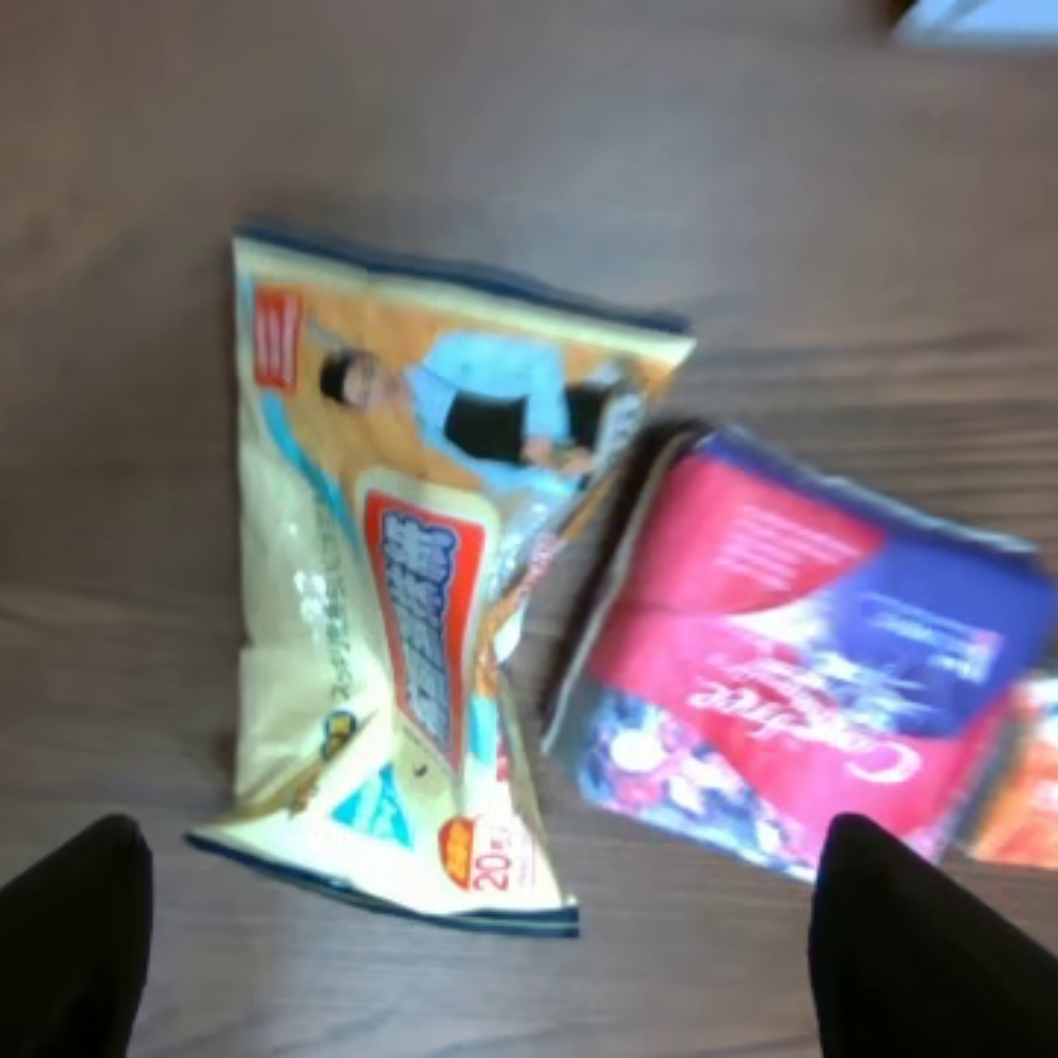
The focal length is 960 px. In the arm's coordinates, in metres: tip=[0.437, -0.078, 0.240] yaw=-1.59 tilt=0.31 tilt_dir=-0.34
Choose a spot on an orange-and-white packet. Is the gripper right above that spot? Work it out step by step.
Orange-and-white packet: pixel (1044, 824)
Where the gripper would land: (395, 536)
Gap right in the picture ≈ 0.235 m
Gap up in the picture ≈ -0.110 m
Picture right, in the arm's axes = (cos(yaw), sin(yaw)) = (cos(-1.59), sin(-1.59)) = (-0.019, -1.000)
Picture up, in the arm's axes = (-sin(yaw), cos(yaw)) = (1.000, -0.019)
Move = gap right * picture right + gap up * picture up = 0.235 * (-0.019, -1.000) + (-0.110) * (1.000, -0.019) = (-0.114, -0.233) m
Goal = tip + move = (0.437, -0.078) + (-0.114, -0.233) = (0.323, -0.311) m
Length of the move = sqrt((-0.114)^2 + (-0.233)^2) = 0.259 m
Lined up (within 0.02 m)? 0.259 >= 0.02, so no
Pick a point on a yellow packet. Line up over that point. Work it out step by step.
Yellow packet: pixel (451, 392)
Where the gripper would land: (395, 536)
Gap right in the picture ≈ 0.017 m
Gap up in the picture ≈ 0.044 m
Picture right, in the arm's axes = (cos(yaw), sin(yaw)) = (cos(-1.59), sin(-1.59)) = (-0.019, -1.000)
Picture up, in the arm's axes = (-sin(yaw), cos(yaw)) = (1.000, -0.019)
Move = gap right * picture right + gap up * picture up = 0.017 * (-0.019, -1.000) + 0.044 * (1.000, -0.019) = (0.044, -0.018) m
Goal = tip + move = (0.437, -0.078) + (0.044, -0.018) = (0.481, -0.096) m
Length of the move = sqrt(0.044^2 + (-0.018)^2) = 0.048 m
Lined up to begin with (within 0.02 m)? 0.048 >= 0.02, so no
